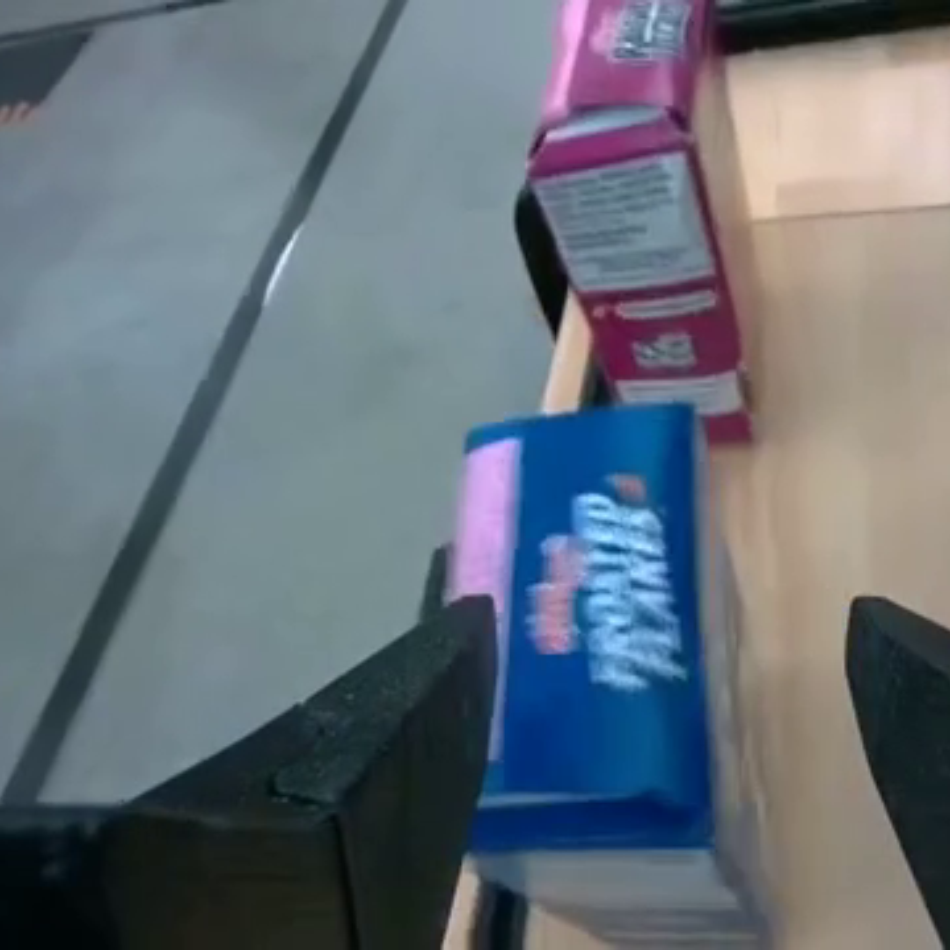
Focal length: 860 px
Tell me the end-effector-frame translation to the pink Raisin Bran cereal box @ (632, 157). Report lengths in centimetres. 0.3 left, then 5.9 up, then 10.7 forward
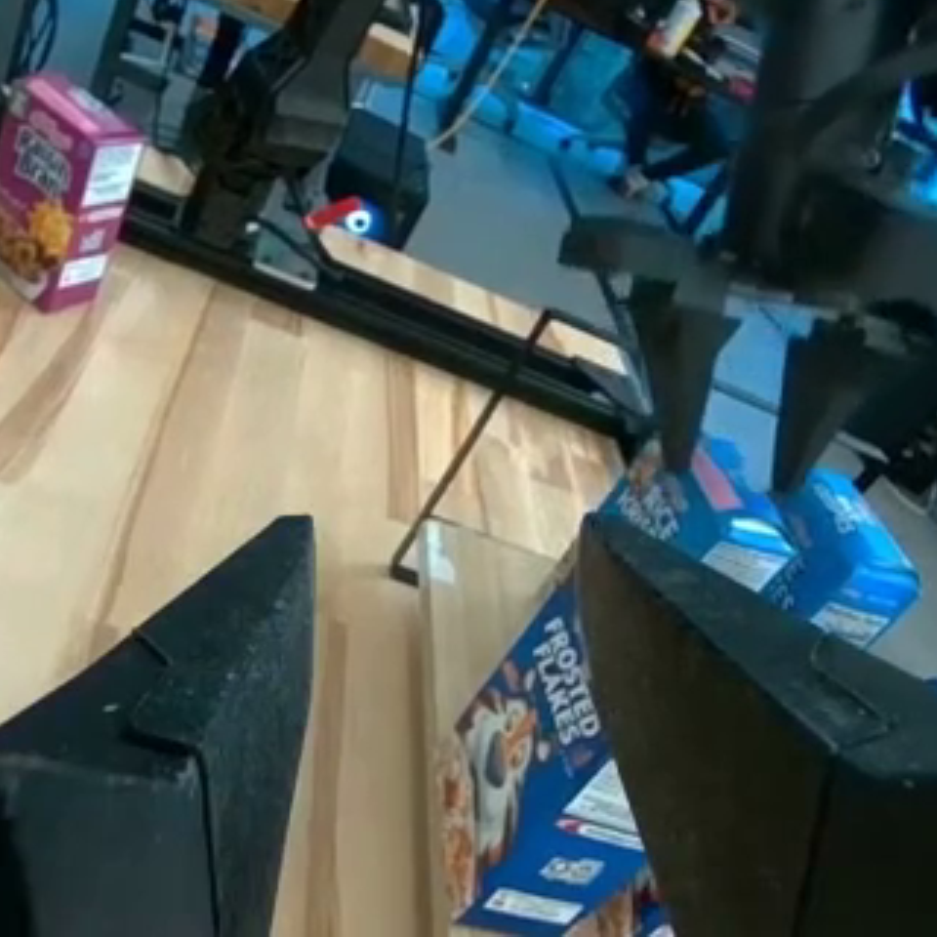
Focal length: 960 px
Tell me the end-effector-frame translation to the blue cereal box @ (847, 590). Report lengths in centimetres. 19.2 right, then 16.2 down, then 25.9 forward
